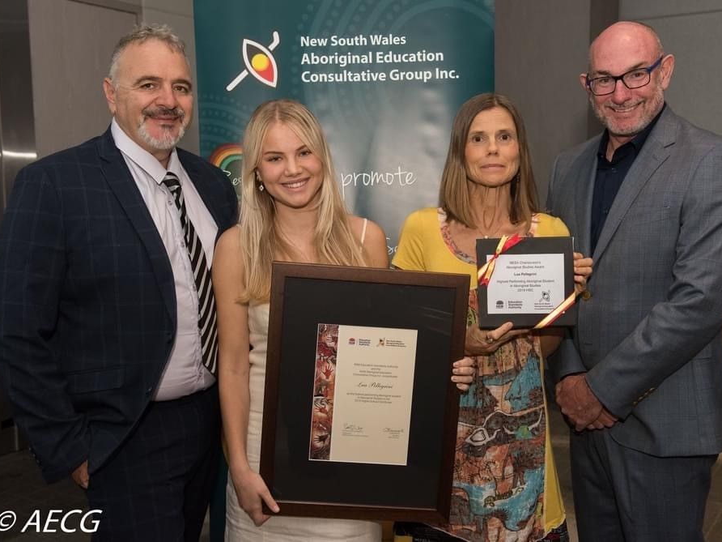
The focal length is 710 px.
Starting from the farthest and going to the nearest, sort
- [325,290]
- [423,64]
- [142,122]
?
[423,64] > [142,122] > [325,290]

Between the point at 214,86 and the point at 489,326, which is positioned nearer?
the point at 489,326

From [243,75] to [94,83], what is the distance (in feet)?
9.44

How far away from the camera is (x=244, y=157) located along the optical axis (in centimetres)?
213

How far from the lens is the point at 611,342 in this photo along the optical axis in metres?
2.33

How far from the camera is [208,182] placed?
263 cm

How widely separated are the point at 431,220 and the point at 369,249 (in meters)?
0.25

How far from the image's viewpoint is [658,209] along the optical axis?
7.39 ft

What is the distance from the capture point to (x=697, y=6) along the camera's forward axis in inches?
255

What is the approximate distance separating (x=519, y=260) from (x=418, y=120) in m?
1.62

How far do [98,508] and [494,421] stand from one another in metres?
1.26

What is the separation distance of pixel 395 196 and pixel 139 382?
1.73 metres

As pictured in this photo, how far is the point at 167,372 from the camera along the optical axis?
7.34ft

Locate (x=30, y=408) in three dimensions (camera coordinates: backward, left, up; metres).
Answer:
(-2.05, 0.95, -0.40)

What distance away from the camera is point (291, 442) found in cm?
189

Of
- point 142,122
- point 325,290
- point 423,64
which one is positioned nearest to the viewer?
point 325,290

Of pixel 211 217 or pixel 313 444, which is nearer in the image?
pixel 313 444

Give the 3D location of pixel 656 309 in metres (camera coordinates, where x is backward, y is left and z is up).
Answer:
(-2.19, -0.91, -0.12)

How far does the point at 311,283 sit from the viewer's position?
185 centimetres

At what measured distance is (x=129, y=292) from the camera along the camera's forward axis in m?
2.14

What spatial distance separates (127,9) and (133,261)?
4652 mm

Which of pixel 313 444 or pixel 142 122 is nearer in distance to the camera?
pixel 313 444

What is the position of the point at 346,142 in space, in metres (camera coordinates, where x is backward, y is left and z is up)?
(-3.51, 0.07, 0.64)
